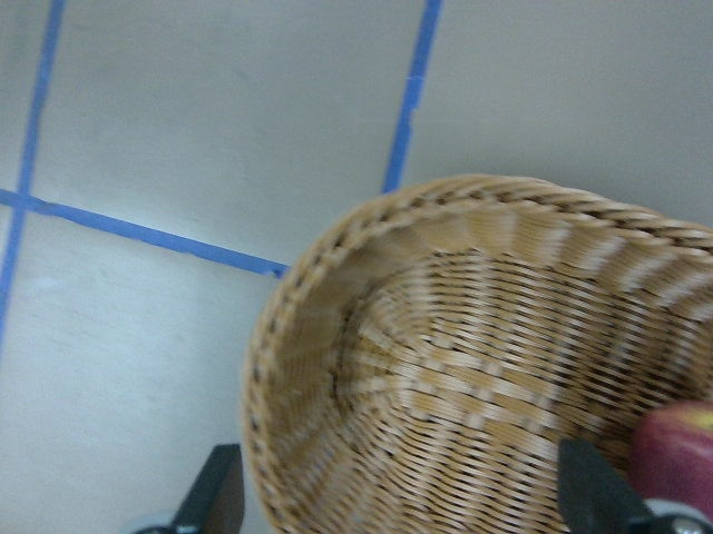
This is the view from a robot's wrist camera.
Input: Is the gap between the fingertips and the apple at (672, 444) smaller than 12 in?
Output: yep
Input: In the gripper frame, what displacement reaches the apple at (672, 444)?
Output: right by 5.9 in / down by 1.8 in / forward by 4.0 in
